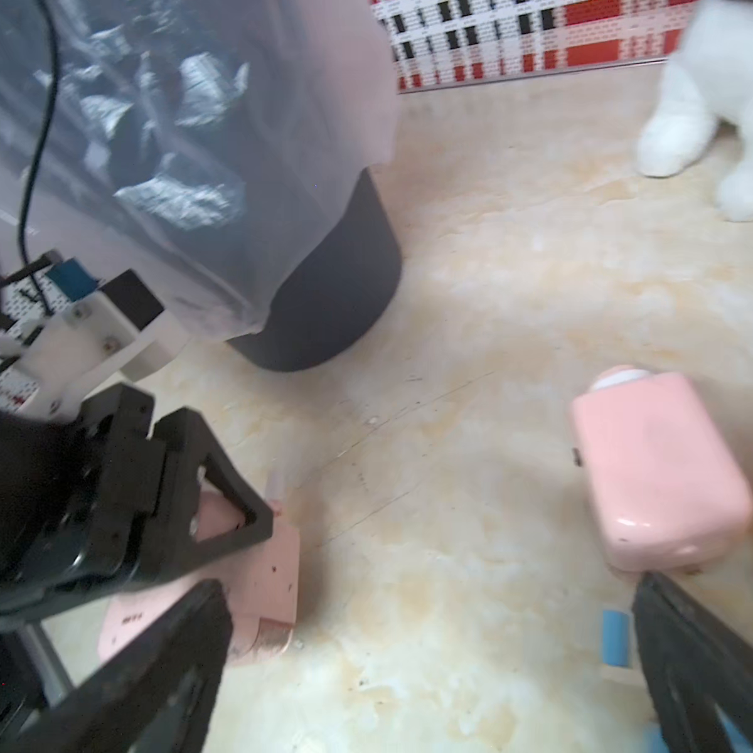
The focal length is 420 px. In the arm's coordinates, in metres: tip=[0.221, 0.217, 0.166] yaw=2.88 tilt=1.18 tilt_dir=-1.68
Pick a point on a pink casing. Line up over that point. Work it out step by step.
Pink casing: at (671, 495)
Going straight down, the gripper lands at: (535, 686)
Error right in the image ≈ 0.072 m
Error up in the image ≈ 0.049 m
Image right, in the arm's axes = (cos(yaw), sin(yaw)) = (cos(2.88), sin(2.88)) = (-0.966, 0.259)
Image up, in the arm's axes = (-sin(yaw), cos(yaw)) = (-0.259, -0.966)
Move = error right × image right + error up × image up = 0.072 × (-0.966, 0.259) + 0.049 × (-0.259, -0.966) = (-0.082, -0.029) m
Target = tip + move = (0.221, 0.217) + (-0.082, -0.029) = (0.139, 0.188) m
Length of the move = √((-0.082)² + (-0.029)²) = 0.087 m
Lined up already (within 0.02 m)? 0.087 ≥ 0.02, so no
